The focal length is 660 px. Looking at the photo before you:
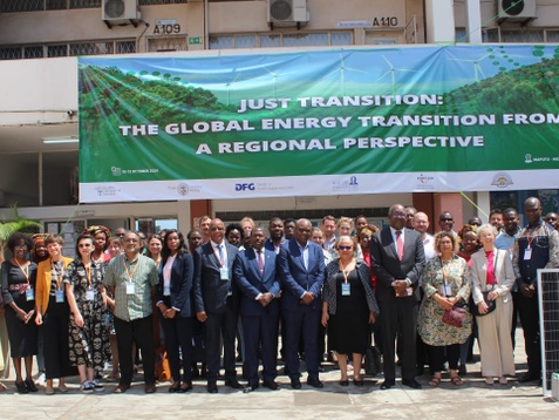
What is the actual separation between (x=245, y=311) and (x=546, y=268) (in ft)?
10.1

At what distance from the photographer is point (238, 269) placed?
6.67m

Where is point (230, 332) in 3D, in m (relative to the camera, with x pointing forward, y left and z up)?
(6.80, 0.51, -1.27)

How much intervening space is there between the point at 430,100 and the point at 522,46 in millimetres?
1819

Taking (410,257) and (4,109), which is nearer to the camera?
(410,257)

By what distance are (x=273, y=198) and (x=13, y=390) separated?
23.2ft

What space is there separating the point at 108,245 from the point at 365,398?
3.66 meters

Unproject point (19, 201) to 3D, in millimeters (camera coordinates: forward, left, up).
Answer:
(13830, 5515, 186)

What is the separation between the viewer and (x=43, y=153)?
13730mm

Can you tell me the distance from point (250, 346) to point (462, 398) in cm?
211

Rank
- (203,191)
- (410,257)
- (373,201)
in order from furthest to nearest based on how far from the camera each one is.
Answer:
(373,201) > (203,191) > (410,257)

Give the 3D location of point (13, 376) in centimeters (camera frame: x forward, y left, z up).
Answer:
(765, 312, -194)

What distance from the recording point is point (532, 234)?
6.85 meters

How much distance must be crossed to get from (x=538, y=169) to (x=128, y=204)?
25.3ft

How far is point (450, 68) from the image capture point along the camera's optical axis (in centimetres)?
1092

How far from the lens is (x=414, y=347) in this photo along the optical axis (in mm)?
6669

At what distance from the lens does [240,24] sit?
13762 millimetres

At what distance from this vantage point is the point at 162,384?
7.10 meters

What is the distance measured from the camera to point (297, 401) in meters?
6.18

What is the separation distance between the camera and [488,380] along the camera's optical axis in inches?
265

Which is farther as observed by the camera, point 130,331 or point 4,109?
point 4,109

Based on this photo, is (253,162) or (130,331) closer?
(130,331)

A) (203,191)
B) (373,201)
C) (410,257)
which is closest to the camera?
(410,257)
